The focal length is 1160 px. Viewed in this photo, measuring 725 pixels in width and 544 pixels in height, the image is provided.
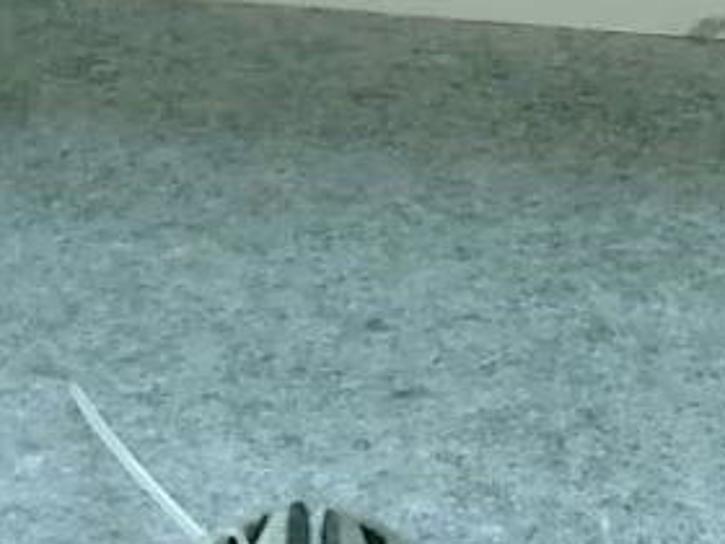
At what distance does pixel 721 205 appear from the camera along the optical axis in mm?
349

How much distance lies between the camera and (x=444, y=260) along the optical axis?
33.4 cm

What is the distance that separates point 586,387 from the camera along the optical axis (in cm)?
29.0

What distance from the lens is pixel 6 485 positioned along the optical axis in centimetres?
27.2

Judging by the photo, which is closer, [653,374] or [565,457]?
[565,457]

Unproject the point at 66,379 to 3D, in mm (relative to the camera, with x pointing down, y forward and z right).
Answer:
(28, 300, -76)

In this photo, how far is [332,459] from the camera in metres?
0.27

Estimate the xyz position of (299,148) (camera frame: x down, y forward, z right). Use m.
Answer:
(-0.040, 0.383, -0.021)

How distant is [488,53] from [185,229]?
0.469 ft

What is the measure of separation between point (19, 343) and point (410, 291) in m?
0.11

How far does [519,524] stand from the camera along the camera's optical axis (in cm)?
25.7

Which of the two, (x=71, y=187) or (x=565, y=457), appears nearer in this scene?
(x=565, y=457)

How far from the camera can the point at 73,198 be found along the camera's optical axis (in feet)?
1.20

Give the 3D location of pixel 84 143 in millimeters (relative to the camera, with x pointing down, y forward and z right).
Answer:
(-42, 390, -92)

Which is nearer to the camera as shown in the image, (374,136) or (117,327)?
(117,327)

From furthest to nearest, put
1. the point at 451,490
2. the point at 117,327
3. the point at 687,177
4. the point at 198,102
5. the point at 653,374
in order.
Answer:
1. the point at 198,102
2. the point at 687,177
3. the point at 117,327
4. the point at 653,374
5. the point at 451,490

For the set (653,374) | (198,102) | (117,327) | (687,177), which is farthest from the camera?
(198,102)

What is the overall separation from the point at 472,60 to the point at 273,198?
10.6 centimetres

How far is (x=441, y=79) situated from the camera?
414 millimetres

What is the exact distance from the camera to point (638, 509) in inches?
10.17

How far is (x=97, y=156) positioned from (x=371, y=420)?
15.3 centimetres

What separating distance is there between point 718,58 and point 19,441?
10.79 inches

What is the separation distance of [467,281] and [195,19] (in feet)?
0.63
